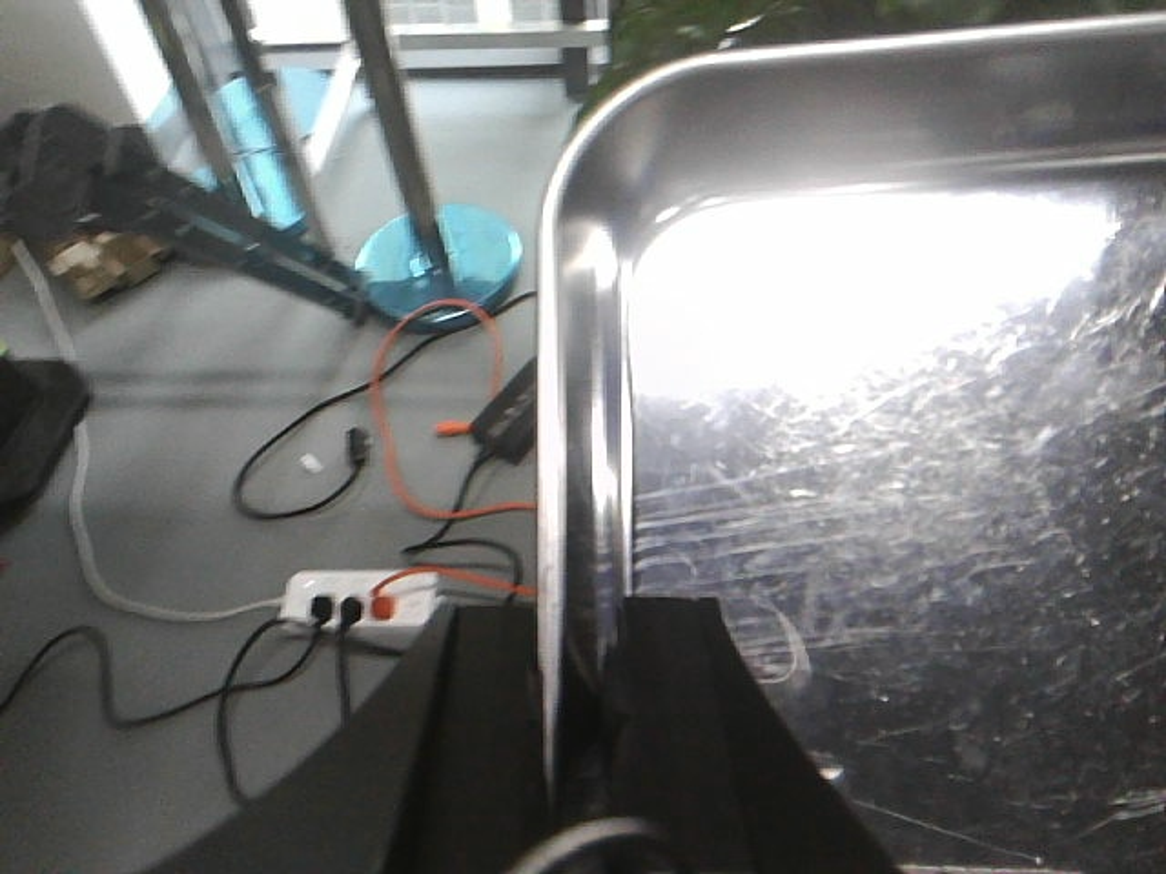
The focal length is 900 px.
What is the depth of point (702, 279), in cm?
19.8
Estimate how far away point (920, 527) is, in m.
0.175
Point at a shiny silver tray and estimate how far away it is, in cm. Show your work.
Position in the image: (851, 314)
Endpoints: (852, 44), (852, 800)
Size in pixels = 800 - 44 = 756 px
Physical size ≈ 14.9 cm
Distance from the camera = focal length · physical size / size in pixels = 900 · 14.9 / 756 = 17.7 cm
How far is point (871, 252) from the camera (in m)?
0.198
